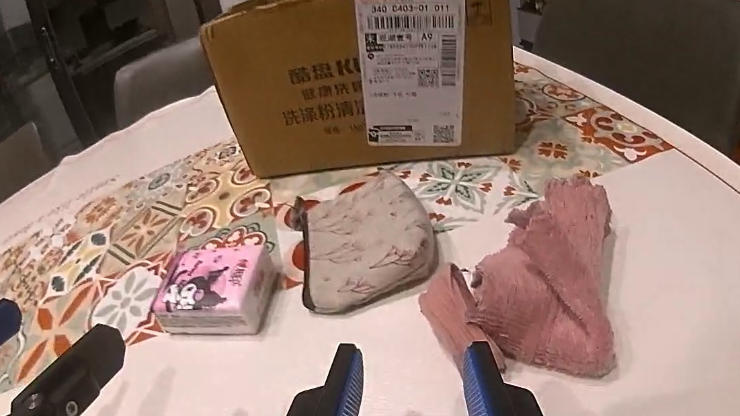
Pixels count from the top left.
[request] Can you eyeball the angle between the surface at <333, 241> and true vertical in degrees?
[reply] Around 84 degrees
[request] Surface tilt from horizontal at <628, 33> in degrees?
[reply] Around 64 degrees
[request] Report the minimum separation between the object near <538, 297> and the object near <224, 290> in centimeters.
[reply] Around 11.9 cm
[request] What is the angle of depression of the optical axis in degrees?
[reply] Around 36 degrees
